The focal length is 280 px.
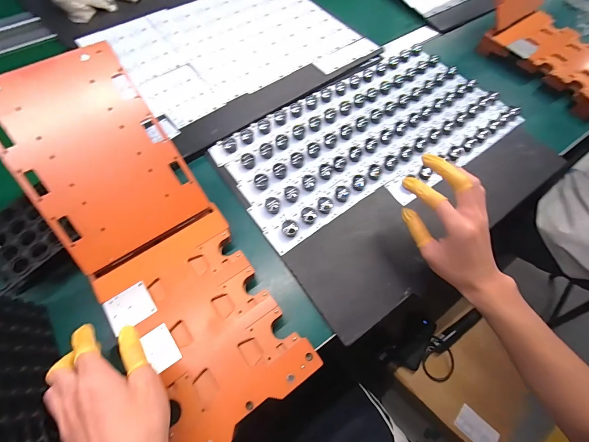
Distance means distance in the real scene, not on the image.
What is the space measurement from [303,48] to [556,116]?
1.617 ft

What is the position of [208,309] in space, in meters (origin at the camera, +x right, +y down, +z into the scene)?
(-0.100, 0.104, 0.330)

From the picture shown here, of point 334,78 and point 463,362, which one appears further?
point 463,362

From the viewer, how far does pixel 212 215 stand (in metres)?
0.382

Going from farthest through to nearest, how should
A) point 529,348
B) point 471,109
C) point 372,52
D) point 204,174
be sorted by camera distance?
point 372,52 > point 471,109 > point 204,174 > point 529,348

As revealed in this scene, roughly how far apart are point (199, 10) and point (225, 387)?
2.324ft

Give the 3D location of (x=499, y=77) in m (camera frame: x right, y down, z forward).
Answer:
(0.421, -0.294, 0.583)

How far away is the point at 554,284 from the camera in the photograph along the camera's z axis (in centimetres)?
110.2

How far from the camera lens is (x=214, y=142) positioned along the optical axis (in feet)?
1.530

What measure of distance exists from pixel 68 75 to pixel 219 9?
418 mm

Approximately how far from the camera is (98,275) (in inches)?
13.49

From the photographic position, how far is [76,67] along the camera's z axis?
33.0 centimetres

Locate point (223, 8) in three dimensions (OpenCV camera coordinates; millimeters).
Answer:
(-155, -462, 617)

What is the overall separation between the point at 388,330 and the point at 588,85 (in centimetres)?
69.1

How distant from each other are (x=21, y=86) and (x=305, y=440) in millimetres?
636

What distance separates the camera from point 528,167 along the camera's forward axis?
0.473m

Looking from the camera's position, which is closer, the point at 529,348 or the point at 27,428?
the point at 27,428

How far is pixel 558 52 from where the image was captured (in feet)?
1.836

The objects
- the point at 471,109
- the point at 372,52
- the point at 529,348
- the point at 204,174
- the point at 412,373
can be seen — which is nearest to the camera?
the point at 529,348

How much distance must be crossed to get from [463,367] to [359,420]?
50.0 centimetres

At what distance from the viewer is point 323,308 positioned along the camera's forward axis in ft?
1.189

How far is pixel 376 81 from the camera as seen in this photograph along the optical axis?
21.16 inches

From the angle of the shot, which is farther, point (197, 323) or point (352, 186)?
point (352, 186)
